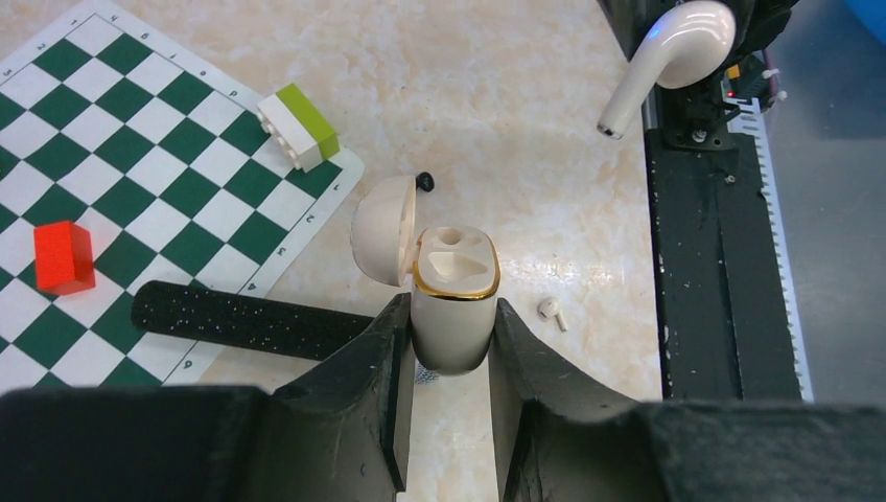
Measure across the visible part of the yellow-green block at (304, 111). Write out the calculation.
True size ≈ 7.1 cm
Edge pixels: (286, 86), (335, 153)
Size in pixels = √((335 − 286)² + (153 − 86)²) = 83 px
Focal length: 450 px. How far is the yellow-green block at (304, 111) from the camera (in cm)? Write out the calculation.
Distance from the camera = focal length × true size / size in pixels = 450 × 7.1 / 83 = 38.5 cm
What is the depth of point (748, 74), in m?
0.51
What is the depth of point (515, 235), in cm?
40.9
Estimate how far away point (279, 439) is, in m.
0.04
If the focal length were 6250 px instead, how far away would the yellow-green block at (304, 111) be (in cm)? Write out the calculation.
Distance from the camera = focal length × true size / size in pixels = 6250 × 7.1 / 83 = 534.6 cm
